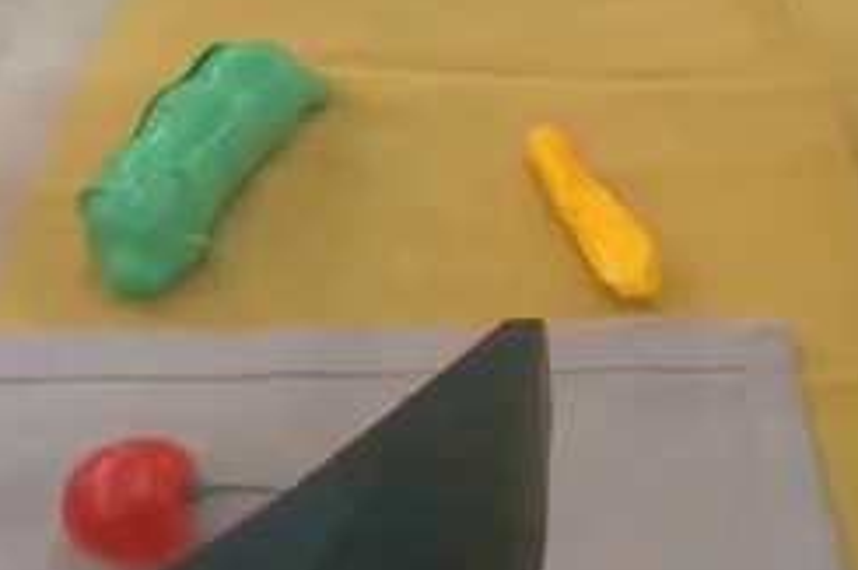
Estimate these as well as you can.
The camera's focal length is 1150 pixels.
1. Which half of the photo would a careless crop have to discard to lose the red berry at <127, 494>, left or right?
left
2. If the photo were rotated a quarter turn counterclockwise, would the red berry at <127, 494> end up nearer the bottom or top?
bottom
